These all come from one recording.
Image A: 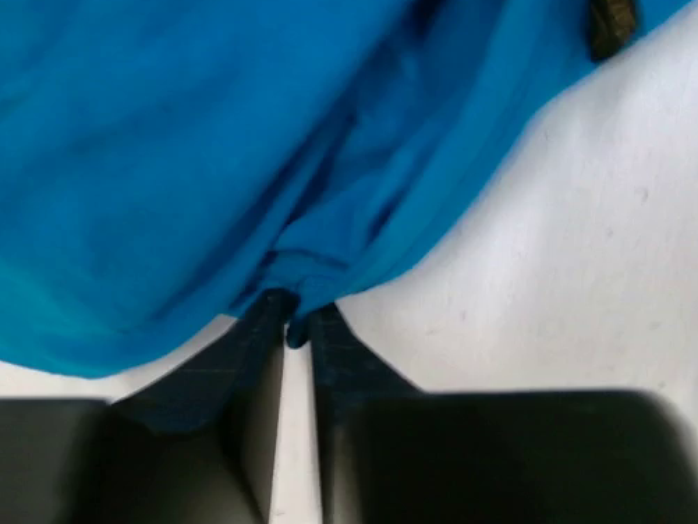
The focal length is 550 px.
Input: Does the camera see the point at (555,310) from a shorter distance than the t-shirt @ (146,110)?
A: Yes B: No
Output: B
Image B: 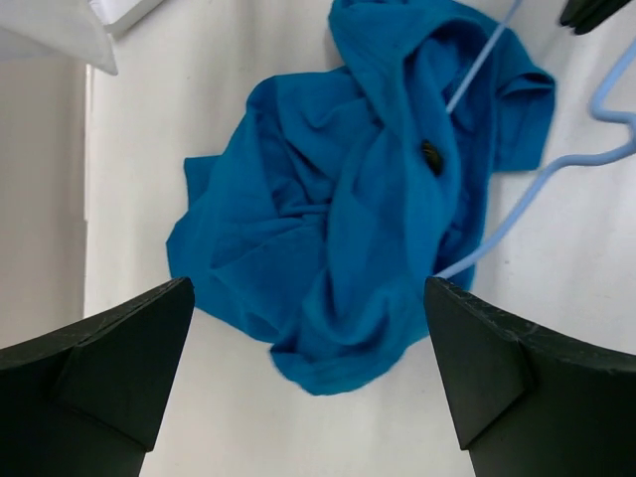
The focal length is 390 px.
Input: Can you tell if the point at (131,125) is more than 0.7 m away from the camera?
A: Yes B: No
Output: B
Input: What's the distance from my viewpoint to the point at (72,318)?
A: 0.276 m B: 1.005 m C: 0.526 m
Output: C
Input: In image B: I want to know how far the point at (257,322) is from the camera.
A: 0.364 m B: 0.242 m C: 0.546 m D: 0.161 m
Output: A
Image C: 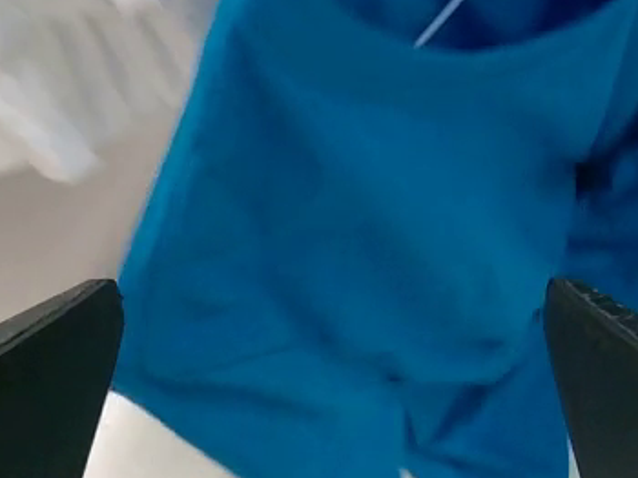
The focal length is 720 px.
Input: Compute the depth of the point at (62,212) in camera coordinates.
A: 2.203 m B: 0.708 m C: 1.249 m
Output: B
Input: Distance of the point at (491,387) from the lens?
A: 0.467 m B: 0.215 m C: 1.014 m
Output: A
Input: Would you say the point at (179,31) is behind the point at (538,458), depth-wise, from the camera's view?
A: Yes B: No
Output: B
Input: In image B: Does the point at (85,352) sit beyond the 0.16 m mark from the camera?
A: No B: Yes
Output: A
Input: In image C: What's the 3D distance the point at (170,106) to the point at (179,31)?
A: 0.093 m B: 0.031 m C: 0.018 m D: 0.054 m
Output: A
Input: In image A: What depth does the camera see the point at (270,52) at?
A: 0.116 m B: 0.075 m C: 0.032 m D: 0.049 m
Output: A
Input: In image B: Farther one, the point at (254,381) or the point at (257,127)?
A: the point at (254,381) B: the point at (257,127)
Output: A
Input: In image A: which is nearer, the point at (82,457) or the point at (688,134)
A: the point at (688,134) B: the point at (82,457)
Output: B
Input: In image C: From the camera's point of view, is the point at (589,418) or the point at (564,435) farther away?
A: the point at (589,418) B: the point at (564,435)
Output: B
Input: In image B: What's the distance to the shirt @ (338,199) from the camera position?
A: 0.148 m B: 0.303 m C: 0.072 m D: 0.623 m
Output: B
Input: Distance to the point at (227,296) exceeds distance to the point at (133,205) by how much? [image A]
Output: 0.025 m.
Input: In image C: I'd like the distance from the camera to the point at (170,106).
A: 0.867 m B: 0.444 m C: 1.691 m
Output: B
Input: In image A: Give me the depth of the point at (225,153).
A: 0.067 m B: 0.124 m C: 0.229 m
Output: B
